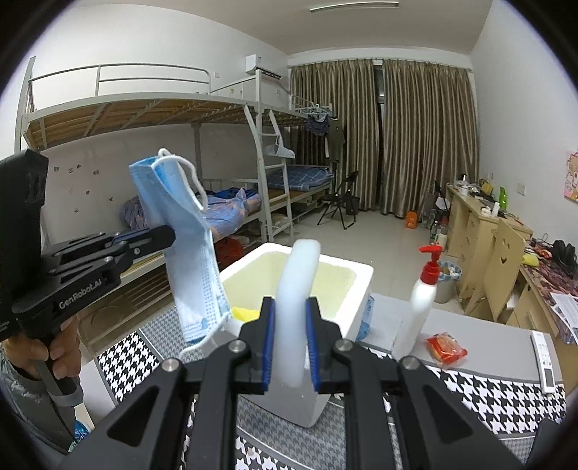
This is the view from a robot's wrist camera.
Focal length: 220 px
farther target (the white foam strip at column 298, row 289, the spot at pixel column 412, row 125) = the spot at pixel column 412, row 125
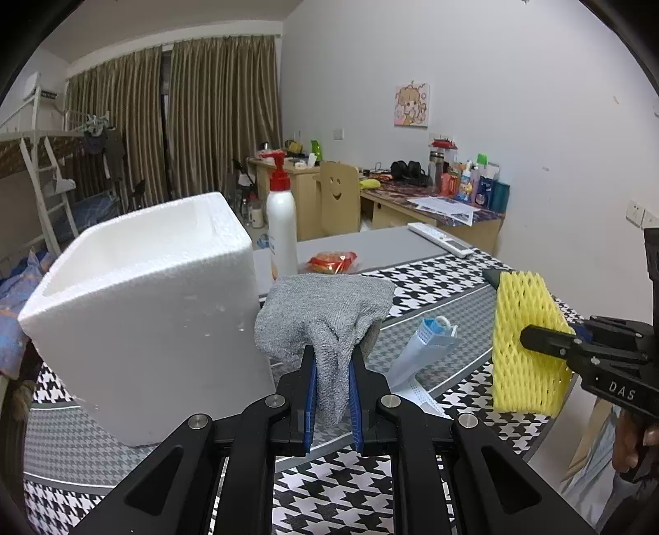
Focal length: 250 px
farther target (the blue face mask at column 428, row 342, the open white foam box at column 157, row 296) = the blue face mask
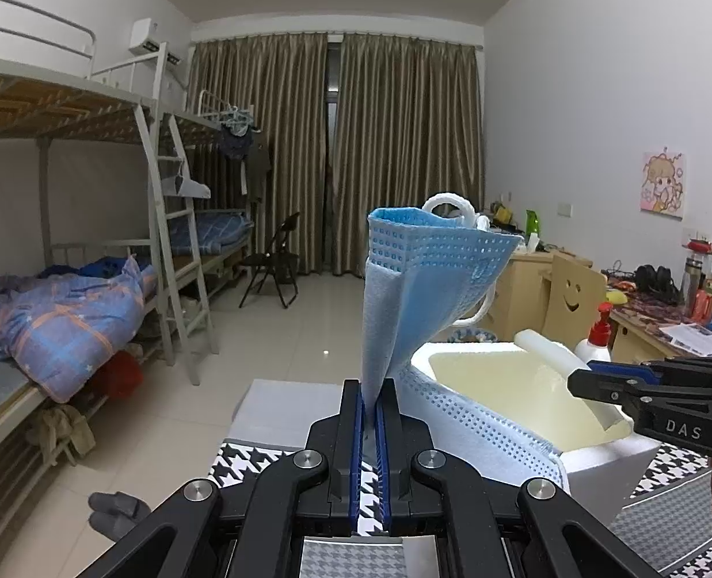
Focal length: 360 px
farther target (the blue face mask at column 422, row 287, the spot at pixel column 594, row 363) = the spot at pixel column 594, row 363
